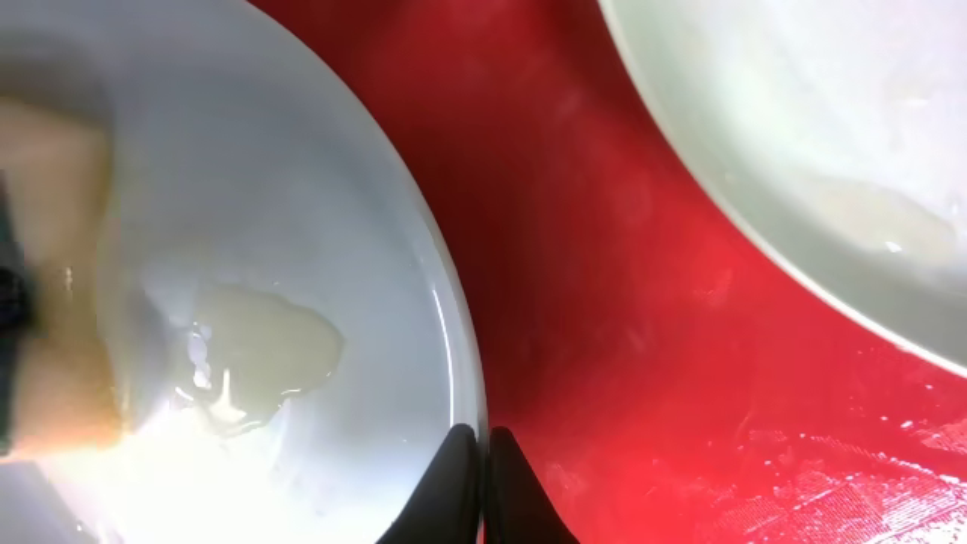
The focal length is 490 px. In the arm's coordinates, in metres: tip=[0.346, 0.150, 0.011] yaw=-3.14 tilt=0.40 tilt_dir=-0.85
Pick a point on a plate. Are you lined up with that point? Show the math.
Plate: pixel (274, 204)
Going straight down, the gripper lands at: (499, 412)
Error right in the picture ≈ -0.052 m
Error up in the picture ≈ 0.047 m
Picture right, in the arm's axes = (cos(yaw), sin(yaw)) = (cos(-3.14), sin(-3.14)) = (-1.000, -0.002)
Picture up, in the arm's axes = (-sin(yaw), cos(yaw)) = (0.002, -1.000)
Move = error right * picture right + error up * picture up = -0.052 * (-1.000, -0.002) + 0.047 * (0.002, -1.000) = (0.052, -0.047) m
Target = tip + move = (0.346, 0.150) + (0.052, -0.047) = (0.398, 0.103) m
Distance to move = sqrt(0.052^2 + (-0.047)^2) = 0.070 m
Lined up (within 0.02 m)? 0.070 >= 0.02, so no
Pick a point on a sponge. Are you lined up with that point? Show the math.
Sponge: pixel (62, 414)
Going straight down, the gripper lands at: (499, 412)
Error right in the picture ≈ -0.122 m
Error up in the picture ≈ -0.011 m
Picture right, in the arm's axes = (cos(yaw), sin(yaw)) = (cos(-3.14), sin(-3.14)) = (-1.000, -0.002)
Picture up, in the arm's axes = (-sin(yaw), cos(yaw)) = (0.002, -1.000)
Move = error right * picture right + error up * picture up = -0.122 * (-1.000, -0.002) + (-0.011) * (0.002, -1.000) = (0.122, 0.011) m
Target = tip + move = (0.346, 0.150) + (0.122, 0.011) = (0.468, 0.161) m
Distance to move = sqrt(0.122^2 + 0.011^2) = 0.122 m
Lined up (within 0.02 m)? 0.122 >= 0.02, so no
